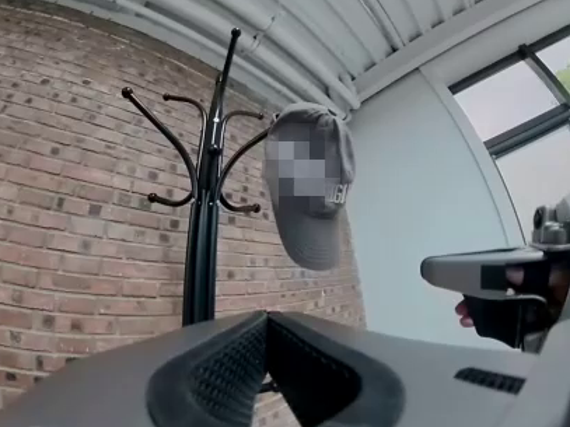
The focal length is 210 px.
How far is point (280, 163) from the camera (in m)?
0.289
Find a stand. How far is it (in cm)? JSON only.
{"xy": [205, 223], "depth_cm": 35.8}
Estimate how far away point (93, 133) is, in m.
0.607
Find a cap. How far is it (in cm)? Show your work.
Position in the image: (310, 200)
Endpoints: (268, 187), (349, 187)
Apparent size = 349 − 268 = 81 px
Physical size ≈ 11.2 cm
Distance from the camera = focal length × physical size / apparent size = 210 × 11.2 / 81 = 29.0 cm
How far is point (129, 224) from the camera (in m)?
0.622
